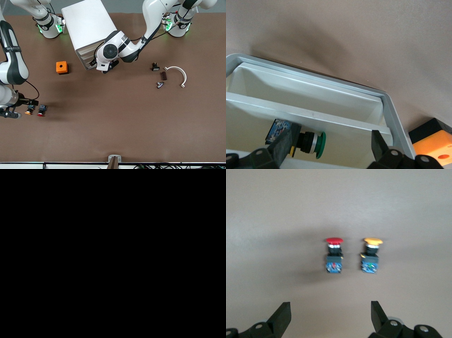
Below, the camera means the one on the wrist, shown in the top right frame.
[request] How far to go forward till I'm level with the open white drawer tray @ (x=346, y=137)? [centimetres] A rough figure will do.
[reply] The open white drawer tray @ (x=346, y=137) lies ahead of the gripper tips, along the gripper axis, by 5 centimetres.
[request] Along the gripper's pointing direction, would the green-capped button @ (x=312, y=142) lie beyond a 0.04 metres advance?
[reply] no
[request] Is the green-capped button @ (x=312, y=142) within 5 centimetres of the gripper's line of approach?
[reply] yes
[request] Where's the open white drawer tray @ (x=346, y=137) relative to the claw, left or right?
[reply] To center on the open white drawer tray @ (x=346, y=137), the arm must translate right.
